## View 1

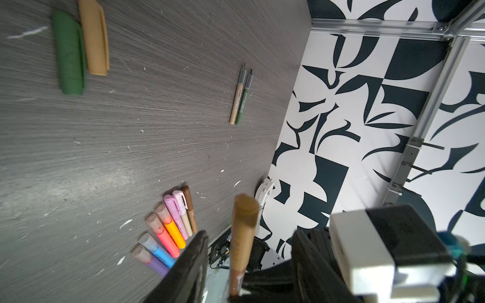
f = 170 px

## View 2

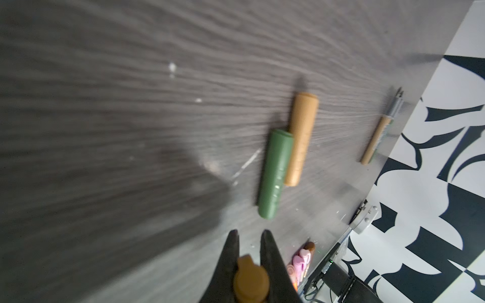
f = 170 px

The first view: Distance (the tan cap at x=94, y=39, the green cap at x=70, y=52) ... 0.8 inches
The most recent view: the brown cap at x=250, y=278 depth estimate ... 2.5 inches
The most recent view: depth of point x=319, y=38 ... 3.6 inches
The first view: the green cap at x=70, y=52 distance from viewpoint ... 5.3 inches
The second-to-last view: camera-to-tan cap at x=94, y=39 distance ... 5.7 inches
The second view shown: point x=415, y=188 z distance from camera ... 23.0 inches
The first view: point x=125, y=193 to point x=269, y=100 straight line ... 17.0 inches
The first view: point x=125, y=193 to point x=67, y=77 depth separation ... 3.3 inches
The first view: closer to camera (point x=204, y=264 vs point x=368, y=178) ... point x=204, y=264
